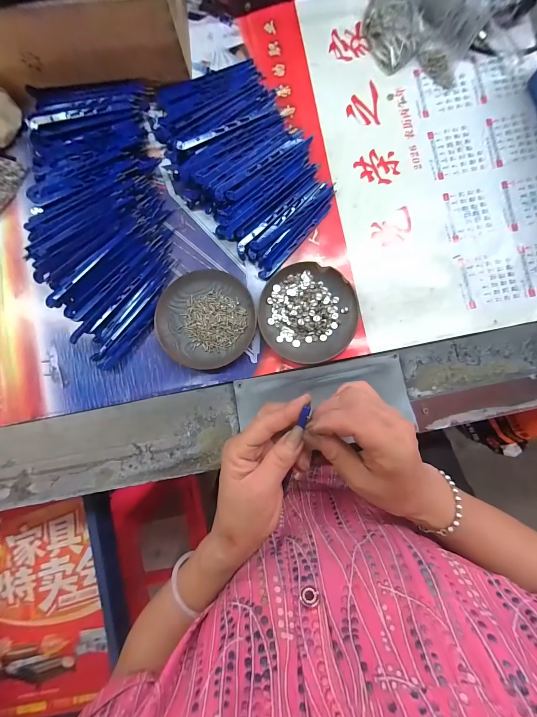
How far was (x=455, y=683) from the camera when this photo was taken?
0.170 metres

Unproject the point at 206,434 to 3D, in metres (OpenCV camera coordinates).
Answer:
(-0.075, 0.091, 0.359)

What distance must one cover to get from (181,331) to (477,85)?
47.4 centimetres

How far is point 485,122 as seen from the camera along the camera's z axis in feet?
1.195

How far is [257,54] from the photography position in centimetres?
38.0

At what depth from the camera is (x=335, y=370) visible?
352 mm

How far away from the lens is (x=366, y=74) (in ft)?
1.225

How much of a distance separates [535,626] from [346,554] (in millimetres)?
124

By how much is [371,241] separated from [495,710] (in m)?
0.391

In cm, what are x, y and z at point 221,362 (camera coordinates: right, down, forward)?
(-5.6, 0.5, 35.7)

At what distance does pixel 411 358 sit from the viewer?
35.7cm

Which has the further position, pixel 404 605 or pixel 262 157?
pixel 262 157

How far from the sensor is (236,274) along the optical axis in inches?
14.46

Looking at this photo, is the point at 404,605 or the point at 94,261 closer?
the point at 404,605

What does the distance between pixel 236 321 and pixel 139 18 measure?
12.48 inches

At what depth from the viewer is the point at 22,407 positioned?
368mm

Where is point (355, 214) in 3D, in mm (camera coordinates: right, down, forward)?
(107, -177, 367)

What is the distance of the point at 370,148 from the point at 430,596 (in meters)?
0.454

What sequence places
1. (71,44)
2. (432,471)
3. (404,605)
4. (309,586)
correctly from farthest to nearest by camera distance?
(71,44) → (432,471) → (309,586) → (404,605)

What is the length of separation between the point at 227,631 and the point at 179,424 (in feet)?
0.662

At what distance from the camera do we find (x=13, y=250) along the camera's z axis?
0.382 metres

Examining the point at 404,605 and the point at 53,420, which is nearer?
the point at 404,605

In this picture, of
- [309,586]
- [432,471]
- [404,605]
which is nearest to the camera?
[404,605]
